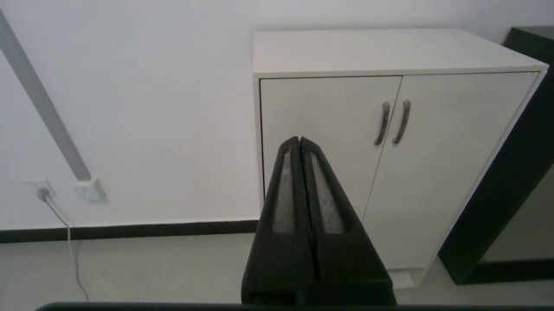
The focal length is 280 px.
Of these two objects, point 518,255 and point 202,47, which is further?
point 518,255

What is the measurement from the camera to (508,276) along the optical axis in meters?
0.888

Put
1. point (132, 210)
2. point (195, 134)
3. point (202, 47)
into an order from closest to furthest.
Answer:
point (202, 47)
point (195, 134)
point (132, 210)

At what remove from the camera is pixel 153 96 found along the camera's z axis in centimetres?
70.0

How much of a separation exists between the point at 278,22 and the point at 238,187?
503 mm

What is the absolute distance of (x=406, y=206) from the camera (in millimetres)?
632

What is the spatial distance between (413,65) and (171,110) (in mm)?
558

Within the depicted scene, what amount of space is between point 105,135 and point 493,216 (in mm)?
1021

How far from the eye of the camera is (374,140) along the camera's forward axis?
20.23 inches

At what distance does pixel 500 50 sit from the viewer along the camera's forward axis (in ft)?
1.655

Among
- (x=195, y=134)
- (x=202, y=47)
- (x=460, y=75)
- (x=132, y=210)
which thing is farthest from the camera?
(x=132, y=210)

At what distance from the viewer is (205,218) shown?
38.77 inches

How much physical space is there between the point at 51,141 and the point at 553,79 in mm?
1172

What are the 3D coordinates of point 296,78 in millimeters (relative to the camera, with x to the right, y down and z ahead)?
(32, -122, 428)

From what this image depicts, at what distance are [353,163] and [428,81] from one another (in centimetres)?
18.9

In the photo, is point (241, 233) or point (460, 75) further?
point (241, 233)

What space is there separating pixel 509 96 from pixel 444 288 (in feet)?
2.217

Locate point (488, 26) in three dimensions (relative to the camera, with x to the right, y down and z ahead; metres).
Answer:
(0.494, -0.308, 0.650)

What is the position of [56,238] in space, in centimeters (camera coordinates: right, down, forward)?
(-76.5, 27.7, 98.9)

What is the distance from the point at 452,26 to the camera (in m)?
0.643

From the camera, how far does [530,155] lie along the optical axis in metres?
0.603

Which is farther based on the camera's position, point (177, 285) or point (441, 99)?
point (177, 285)

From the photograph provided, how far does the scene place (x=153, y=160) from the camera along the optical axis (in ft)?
2.686
